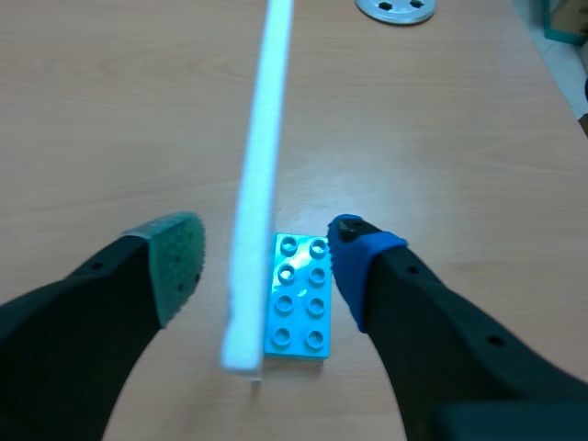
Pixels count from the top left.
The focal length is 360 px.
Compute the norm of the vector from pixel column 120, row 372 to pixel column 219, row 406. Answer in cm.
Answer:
It's about 12.4 cm.
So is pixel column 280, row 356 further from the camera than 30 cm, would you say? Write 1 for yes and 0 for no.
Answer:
0
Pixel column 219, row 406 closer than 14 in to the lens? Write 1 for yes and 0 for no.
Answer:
1
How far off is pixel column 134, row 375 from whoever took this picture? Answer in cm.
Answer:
Roughly 18.5 cm from the viewpoint.
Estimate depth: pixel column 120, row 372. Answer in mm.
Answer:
I'd say 74 mm.
